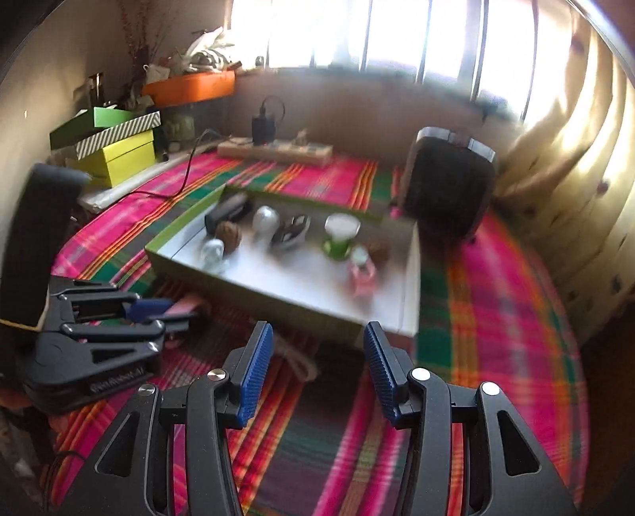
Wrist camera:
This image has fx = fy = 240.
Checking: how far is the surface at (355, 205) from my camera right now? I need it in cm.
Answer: 34.3 cm
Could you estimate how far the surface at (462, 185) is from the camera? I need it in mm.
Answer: 239 mm
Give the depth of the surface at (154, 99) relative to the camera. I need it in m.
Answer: 0.449 m
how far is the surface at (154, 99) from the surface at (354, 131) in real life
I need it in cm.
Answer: 57.0 cm
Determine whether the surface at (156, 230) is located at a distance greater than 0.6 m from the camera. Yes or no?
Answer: no
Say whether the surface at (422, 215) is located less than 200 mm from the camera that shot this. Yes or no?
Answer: no
